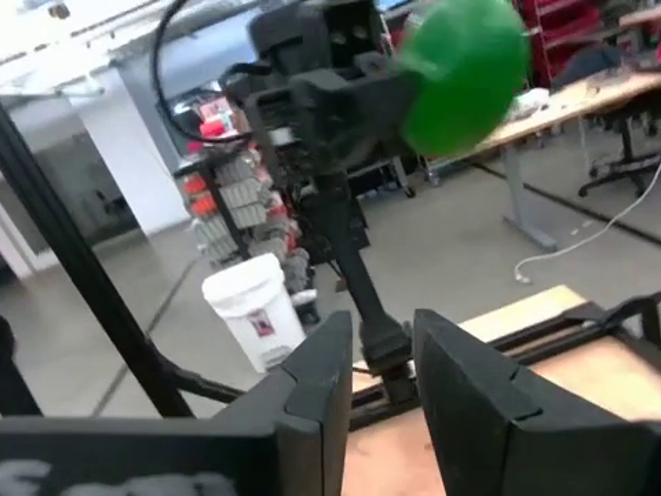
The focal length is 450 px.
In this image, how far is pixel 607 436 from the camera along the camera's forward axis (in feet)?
0.129

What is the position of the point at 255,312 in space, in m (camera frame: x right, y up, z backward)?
(-0.407, -0.348, -2.421)

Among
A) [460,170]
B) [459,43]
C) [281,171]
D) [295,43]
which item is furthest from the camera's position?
[460,170]

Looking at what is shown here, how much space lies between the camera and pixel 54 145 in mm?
5299

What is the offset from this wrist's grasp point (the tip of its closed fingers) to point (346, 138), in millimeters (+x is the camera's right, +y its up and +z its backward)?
(-3, 83, -150)

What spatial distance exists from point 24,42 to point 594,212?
4.751m

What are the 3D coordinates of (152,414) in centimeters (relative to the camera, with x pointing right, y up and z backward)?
(-106.7, -99.4, -265.7)

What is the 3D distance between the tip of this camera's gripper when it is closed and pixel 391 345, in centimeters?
62.0

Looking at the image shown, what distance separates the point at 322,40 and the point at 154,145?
5.782 m

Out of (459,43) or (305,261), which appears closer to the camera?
(459,43)

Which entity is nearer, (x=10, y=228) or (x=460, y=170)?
(x=460, y=170)

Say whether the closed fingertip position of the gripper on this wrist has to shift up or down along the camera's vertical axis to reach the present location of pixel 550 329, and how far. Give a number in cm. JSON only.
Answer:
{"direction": "down", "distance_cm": 12.6}

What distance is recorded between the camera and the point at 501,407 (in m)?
0.060

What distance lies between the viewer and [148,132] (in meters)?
5.496

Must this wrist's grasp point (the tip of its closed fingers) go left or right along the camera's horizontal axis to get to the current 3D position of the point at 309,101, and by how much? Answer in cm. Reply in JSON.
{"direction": "left", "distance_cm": 2.5}

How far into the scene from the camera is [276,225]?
9.959 ft

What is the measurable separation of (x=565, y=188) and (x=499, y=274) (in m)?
1.219

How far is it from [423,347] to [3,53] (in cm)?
504.0

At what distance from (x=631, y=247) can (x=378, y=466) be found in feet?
7.662

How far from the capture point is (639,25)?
3220 mm

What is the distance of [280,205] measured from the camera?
3048 mm

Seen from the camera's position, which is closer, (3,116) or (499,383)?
(499,383)

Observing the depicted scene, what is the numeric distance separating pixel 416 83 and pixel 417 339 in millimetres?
152

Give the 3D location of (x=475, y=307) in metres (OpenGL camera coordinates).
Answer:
(0.799, -0.330, -2.429)

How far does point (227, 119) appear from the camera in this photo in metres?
3.171

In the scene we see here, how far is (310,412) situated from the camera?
5.9 cm

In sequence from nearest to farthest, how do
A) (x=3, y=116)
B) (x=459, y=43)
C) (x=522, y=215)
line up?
(x=459, y=43)
(x=3, y=116)
(x=522, y=215)
